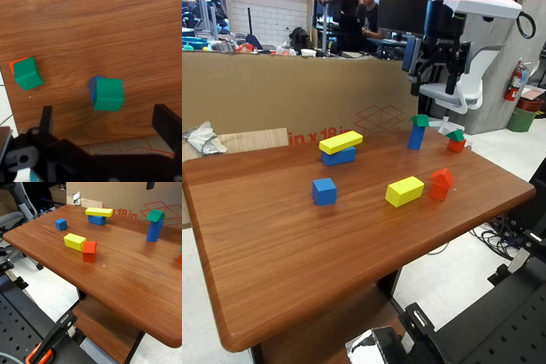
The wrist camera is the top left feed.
### Quick one: depth of the surface at <91, 84>? Use a full sentence.
The surface at <91, 84> appears at a camera distance of 0.273 m.

### how much farther is the surface at <88, 149> compared to the surface at <80, 30>
Use a full sentence.
The depth gap between the surface at <80, 30> and the farther surface at <88, 149> is 0.055 m.

### Estimate the camera's range to the surface at <163, 9>. Use a full sentence.
The distance between the lens and the surface at <163, 9> is 0.275 m.

### how far is it the surface at <45, 99> to the surface at <164, 49>
Use a full sentence.
The estimated distance from the surface at <164, 49> to the surface at <45, 99> is 0.201 m.

### Find the distance between the surface at <45, 99> and the camera. Use a full sentence.
The distance between the lens and the surface at <45, 99> is 0.304 m.

### How far off is the surface at <164, 49> from whoever took this picture? Use a full sentence.
The depth at the surface at <164, 49> is 0.291 m.

